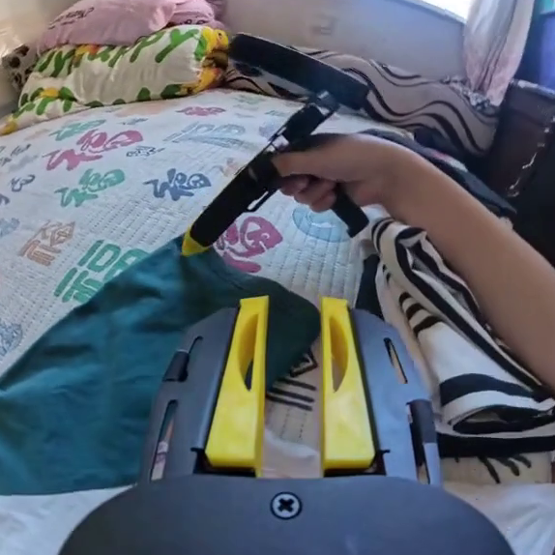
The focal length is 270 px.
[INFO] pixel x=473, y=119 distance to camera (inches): 30.2
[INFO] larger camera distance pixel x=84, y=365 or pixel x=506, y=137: pixel x=506, y=137
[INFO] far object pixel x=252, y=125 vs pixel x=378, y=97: pixel x=378, y=97
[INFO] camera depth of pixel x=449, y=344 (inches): 6.8
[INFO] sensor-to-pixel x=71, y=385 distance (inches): 7.4
